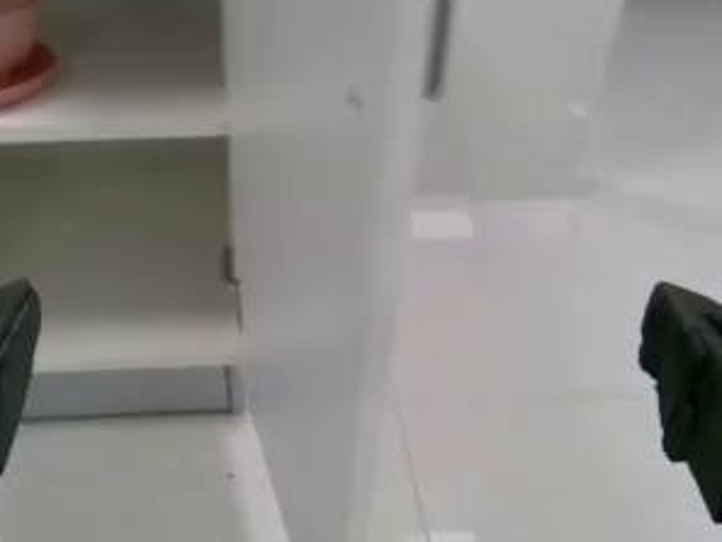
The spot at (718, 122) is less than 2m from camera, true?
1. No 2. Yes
2
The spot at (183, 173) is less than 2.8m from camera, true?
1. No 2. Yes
2
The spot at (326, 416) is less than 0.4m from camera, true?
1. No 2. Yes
1
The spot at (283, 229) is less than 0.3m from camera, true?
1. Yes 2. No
2
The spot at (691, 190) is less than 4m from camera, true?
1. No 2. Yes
2
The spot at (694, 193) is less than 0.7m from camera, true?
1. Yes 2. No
2
